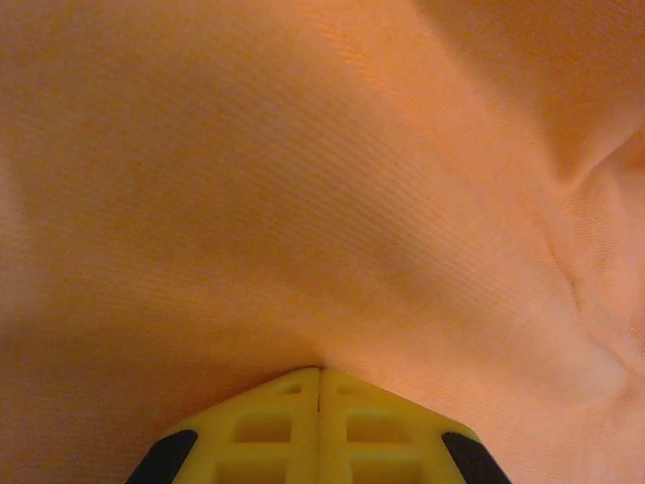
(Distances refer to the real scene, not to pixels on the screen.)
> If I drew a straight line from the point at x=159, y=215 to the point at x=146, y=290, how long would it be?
1.4 cm
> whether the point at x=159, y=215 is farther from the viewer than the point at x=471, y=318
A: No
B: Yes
A
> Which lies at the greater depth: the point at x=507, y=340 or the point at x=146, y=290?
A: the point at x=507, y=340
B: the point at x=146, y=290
A
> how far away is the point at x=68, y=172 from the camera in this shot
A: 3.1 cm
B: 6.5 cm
B
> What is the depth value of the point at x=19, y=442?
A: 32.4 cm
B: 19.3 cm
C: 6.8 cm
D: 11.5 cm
C
